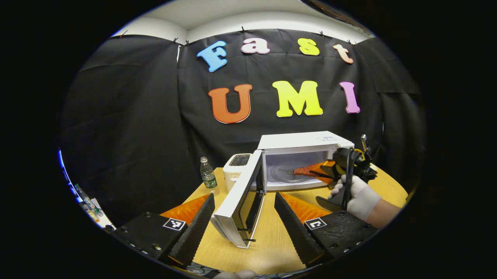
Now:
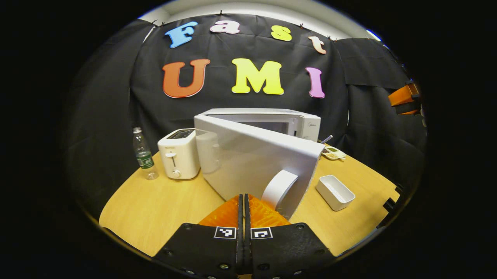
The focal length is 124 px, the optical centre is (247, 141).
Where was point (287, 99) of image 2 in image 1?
[326, 118]
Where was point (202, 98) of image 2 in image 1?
[250, 123]
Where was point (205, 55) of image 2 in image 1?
[246, 80]
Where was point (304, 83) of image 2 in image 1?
[340, 99]
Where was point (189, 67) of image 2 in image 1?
[234, 93]
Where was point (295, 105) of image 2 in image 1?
[334, 123]
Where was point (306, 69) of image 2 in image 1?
[340, 84]
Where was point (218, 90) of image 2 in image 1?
[264, 115]
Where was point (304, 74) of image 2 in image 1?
[339, 90]
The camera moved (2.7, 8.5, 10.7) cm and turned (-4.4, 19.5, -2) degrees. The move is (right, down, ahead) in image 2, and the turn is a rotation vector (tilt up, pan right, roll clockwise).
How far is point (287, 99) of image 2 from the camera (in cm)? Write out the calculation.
In image 1: (326, 118)
Lens distortion: too large to triangulate
Estimated depth ~ 76.8 cm
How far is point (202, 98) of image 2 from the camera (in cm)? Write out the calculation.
In image 1: (250, 123)
Lens distortion: too large to triangulate
Estimated depth ~ 65.3 cm
